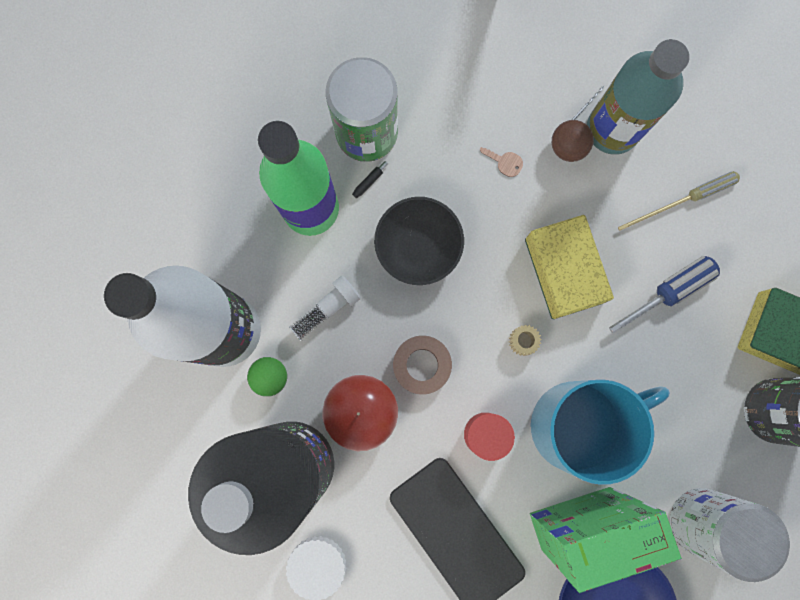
Query: How far off is the screwdriver at (x=677, y=288) from whoever took this picture?
Result: 0.817m
Query: Estimate depth: the bolt at (x=327, y=307).
Result: 0.816m
Query: Give the depth of the cap at (x=316, y=568) relative to the camera.
Result: 0.790m
Query: Is point (x=706, y=547) set back farther from the camera than point (x=159, y=59)? (yes/no)
Result: no
Query: What is the direct line distance between point (x=743, y=214) and the bolt at (x=327, y=307)?
Result: 0.445m
Query: What's the z-distance of point (x=569, y=157) from the camera?
Result: 0.830m
Query: How far is it from the screwdriver at (x=677, y=288) over to the cap at (x=316, y=568)?
Result: 0.452m
